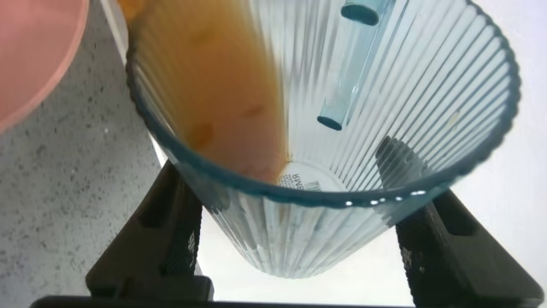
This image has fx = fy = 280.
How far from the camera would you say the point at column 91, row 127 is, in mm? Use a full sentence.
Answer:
The distance from the camera to the point at column 91, row 127 comes out to 196 mm.
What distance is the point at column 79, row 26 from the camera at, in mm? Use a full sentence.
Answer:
The camera depth at the point at column 79, row 26 is 108 mm.
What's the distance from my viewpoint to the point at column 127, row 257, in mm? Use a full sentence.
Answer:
The estimated depth of the point at column 127, row 257 from the camera is 69 mm.
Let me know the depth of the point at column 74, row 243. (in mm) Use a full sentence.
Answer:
Measured from the camera, the point at column 74, row 243 is 195 mm away.
